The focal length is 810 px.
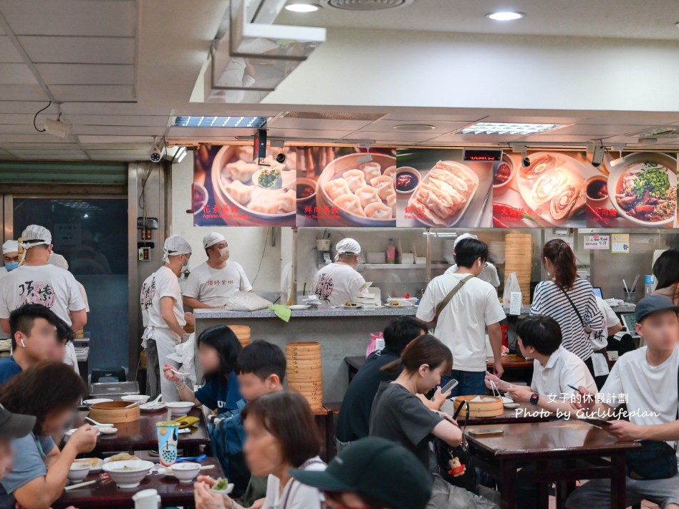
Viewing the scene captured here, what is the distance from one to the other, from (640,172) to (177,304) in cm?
529

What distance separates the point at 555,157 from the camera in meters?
8.83

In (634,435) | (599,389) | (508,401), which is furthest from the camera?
(599,389)

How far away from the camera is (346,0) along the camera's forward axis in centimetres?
434

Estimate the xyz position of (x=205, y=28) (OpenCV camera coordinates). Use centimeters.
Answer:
(-60, -100, 359)

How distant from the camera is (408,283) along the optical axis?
9.24 m

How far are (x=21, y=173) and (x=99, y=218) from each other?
101cm

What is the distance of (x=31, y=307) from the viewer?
156 inches

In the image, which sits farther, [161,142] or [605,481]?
[161,142]

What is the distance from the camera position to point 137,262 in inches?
370

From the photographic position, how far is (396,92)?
17.0ft

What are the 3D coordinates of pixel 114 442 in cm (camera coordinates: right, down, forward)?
(-113, 94, 406)

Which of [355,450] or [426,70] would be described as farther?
[426,70]

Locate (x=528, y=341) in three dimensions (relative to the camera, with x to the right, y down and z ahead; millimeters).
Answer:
(1130, 517, 4823)

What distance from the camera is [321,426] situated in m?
6.58

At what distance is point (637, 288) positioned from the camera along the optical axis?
9.33m

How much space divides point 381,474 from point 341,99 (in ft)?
12.3

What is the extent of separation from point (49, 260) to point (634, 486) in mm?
6349

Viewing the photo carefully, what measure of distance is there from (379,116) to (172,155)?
10.6 feet

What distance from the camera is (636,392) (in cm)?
406

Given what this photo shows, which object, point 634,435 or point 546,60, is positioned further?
point 546,60

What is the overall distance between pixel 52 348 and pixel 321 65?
7.87ft

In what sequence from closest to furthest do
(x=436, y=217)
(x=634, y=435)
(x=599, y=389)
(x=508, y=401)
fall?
(x=634, y=435)
(x=508, y=401)
(x=599, y=389)
(x=436, y=217)
